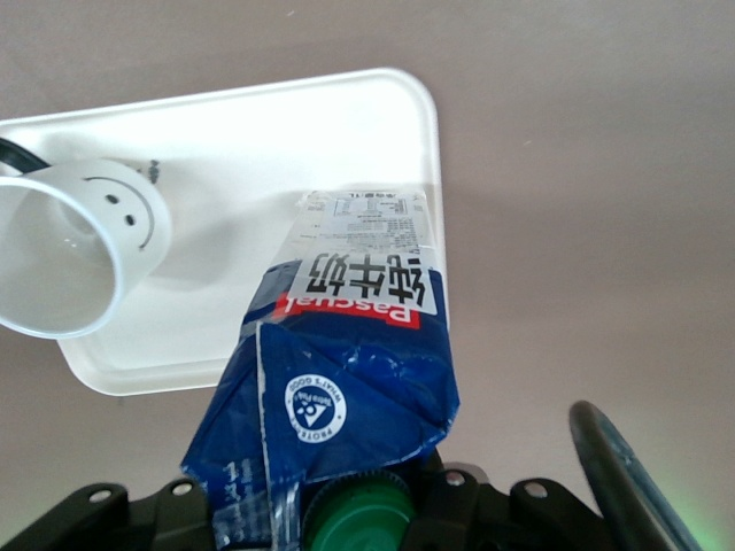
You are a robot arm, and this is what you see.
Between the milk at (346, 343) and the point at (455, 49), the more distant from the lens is the point at (455, 49).
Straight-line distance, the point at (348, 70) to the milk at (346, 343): 22.3 cm.
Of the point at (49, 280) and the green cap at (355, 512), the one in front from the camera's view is the green cap at (355, 512).
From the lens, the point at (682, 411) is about 40.7 cm away.
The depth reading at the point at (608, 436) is 11.8 cm.
